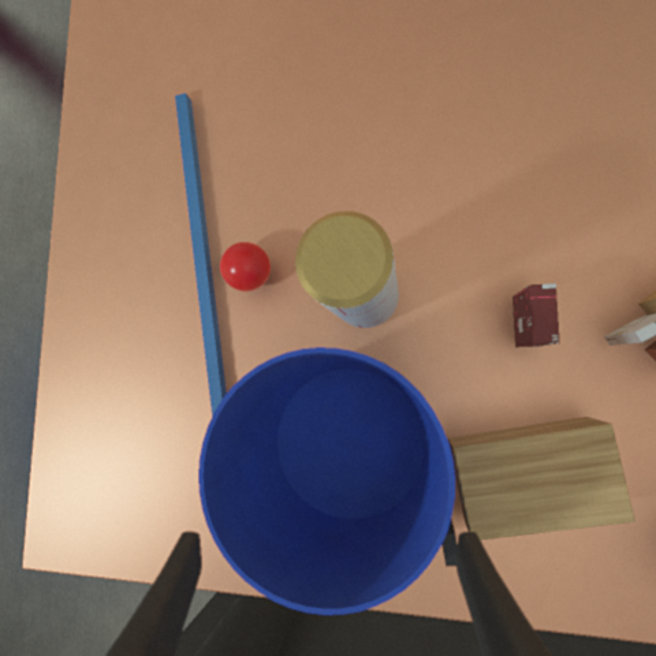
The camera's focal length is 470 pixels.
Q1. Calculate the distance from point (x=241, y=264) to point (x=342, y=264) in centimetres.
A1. ~13 centimeters

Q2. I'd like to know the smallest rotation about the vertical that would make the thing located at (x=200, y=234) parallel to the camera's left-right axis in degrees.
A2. ~82 deg

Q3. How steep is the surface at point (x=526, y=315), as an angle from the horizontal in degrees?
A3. ~88 deg

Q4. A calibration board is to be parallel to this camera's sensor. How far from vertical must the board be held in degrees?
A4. ~79 deg

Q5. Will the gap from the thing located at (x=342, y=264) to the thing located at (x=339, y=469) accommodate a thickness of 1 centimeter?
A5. yes

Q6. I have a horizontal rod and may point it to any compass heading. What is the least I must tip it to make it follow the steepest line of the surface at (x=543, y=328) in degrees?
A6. ~0 deg

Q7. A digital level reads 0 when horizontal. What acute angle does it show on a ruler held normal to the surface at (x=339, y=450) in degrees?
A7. ~90 deg

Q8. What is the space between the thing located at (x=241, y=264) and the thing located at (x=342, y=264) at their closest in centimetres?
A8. ~5 centimeters

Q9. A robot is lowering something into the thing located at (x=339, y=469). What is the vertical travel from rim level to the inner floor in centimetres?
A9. ~12 centimeters

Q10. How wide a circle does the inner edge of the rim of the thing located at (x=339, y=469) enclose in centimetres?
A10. ~13 centimeters

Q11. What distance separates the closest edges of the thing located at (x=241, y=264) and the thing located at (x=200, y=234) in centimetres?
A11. ~2 centimeters

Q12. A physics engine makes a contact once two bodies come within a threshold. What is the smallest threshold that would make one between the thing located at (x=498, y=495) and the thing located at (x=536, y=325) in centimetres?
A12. ~6 centimeters

